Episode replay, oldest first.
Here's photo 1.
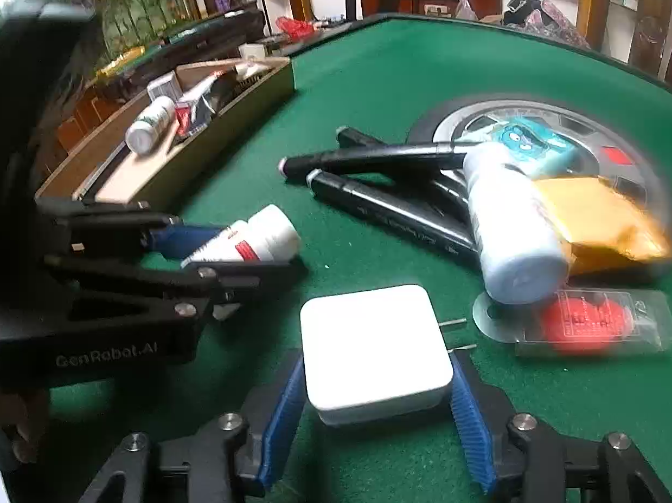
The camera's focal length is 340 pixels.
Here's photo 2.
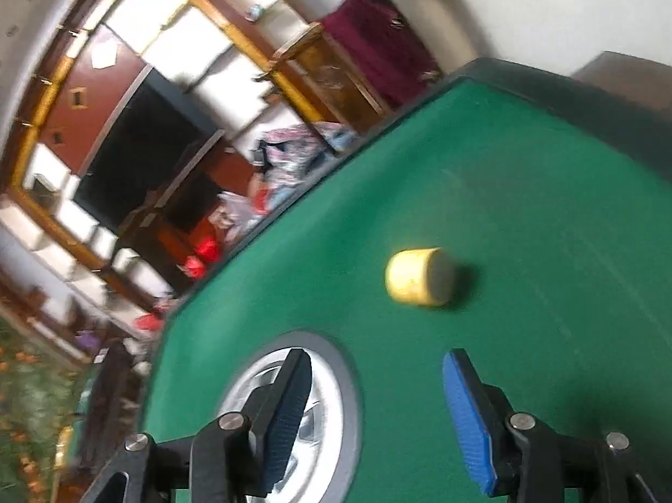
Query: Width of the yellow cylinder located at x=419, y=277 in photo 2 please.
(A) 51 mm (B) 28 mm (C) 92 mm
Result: (A)
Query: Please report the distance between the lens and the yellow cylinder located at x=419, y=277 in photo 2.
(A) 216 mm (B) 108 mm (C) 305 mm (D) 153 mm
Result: (A)
